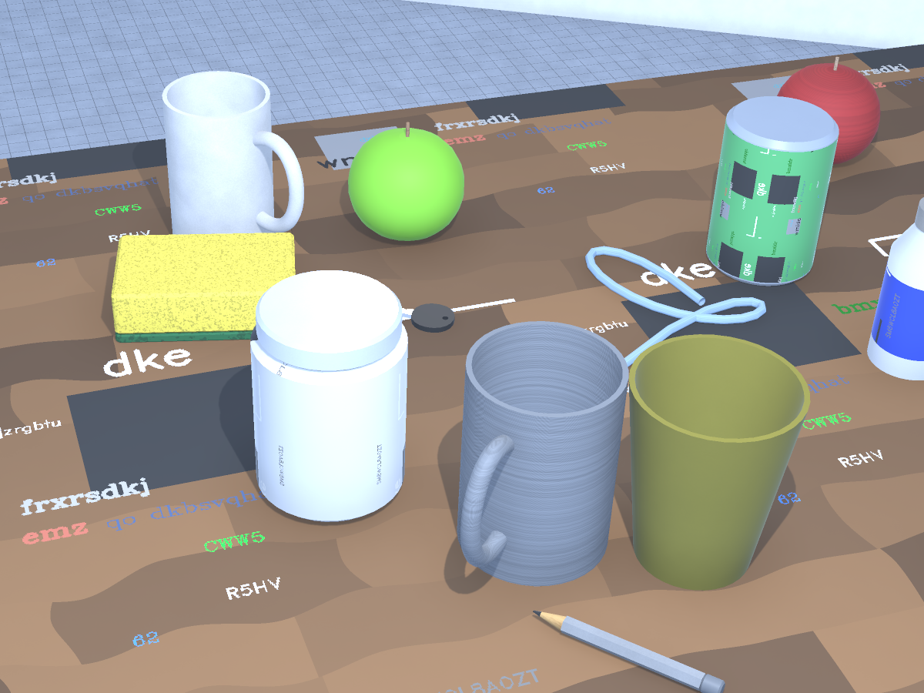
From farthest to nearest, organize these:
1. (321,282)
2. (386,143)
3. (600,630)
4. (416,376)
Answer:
(386,143)
(416,376)
(321,282)
(600,630)

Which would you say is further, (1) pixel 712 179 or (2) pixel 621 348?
(1) pixel 712 179

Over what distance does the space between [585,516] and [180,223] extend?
400mm

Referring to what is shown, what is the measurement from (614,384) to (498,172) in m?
0.407

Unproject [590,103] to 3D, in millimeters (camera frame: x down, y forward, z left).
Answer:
(-199, 1289, -106)

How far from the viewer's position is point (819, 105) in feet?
3.841

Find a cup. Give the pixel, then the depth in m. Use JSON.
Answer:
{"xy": [702, 477], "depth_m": 0.771}

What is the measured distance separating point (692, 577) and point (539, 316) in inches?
10.34

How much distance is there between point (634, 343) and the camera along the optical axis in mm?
1011

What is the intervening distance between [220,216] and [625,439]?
0.317 m

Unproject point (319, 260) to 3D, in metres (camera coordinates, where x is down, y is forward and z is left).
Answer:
(-0.059, 1.076, 0.097)

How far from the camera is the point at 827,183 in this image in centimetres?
104.4

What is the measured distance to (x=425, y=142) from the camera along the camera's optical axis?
1067 mm

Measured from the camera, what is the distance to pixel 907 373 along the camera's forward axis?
988mm

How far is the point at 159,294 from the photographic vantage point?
0.971m

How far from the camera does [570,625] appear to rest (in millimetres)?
791

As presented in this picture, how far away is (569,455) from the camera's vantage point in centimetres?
77.6

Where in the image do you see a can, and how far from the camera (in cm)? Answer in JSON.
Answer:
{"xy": [771, 189], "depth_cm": 102.6}

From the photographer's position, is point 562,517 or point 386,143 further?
point 386,143
